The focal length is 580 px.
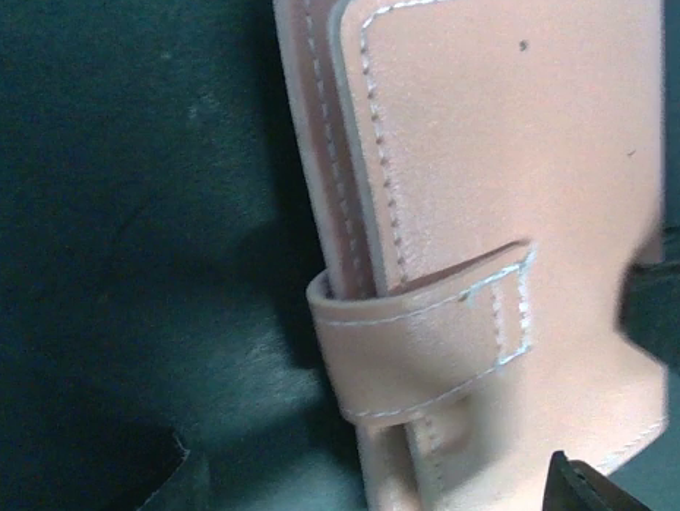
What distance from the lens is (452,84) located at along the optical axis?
0.264 feet

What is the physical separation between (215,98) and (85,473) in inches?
2.37

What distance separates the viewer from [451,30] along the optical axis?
7.9 centimetres

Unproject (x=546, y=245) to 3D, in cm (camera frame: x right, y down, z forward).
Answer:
(3.5, -0.2, 9.7)

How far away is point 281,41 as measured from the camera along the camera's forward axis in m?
0.080

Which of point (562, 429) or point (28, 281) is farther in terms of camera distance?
point (562, 429)

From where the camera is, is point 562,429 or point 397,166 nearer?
point 397,166

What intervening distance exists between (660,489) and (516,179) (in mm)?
131

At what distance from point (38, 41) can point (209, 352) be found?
49mm

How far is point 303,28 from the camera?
0.260ft

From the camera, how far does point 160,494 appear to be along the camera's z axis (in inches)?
2.97

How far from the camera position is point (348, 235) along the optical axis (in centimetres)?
8.5

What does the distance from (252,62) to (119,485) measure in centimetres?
6.9

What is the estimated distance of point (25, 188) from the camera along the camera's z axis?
79mm

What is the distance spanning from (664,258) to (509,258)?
0.056 metres

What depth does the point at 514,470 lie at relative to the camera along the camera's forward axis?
0.105m

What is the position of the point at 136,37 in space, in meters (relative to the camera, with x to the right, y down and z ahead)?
(-0.028, -0.030, 0.082)

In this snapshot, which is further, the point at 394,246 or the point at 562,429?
the point at 562,429

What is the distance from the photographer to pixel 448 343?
0.290ft

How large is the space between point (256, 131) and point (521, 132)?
4.1cm

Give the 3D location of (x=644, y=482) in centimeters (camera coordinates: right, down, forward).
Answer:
(8.9, 6.7, 15.9)
